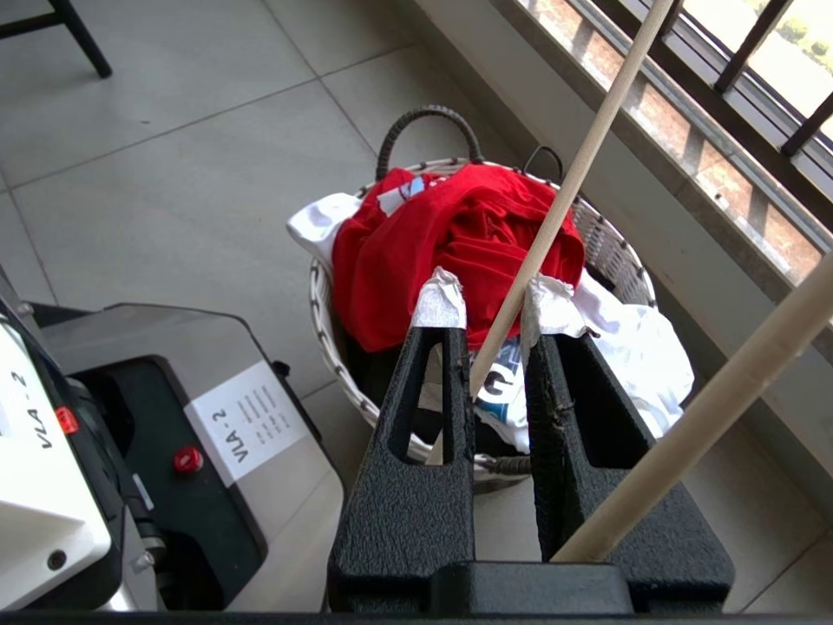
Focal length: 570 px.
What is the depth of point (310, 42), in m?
1.168
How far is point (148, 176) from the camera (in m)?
1.019
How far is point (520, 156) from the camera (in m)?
1.103
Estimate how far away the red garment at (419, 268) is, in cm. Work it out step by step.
True span ≈ 20.0 cm
Edge pixels: (379, 350), (471, 164)
Span in pixels = √((471 - 379)² + (350 - 164)²) = 208 px
Distance = focal length × true span / span in pixels = 570 × 20.0 / 208 = 54.8 cm
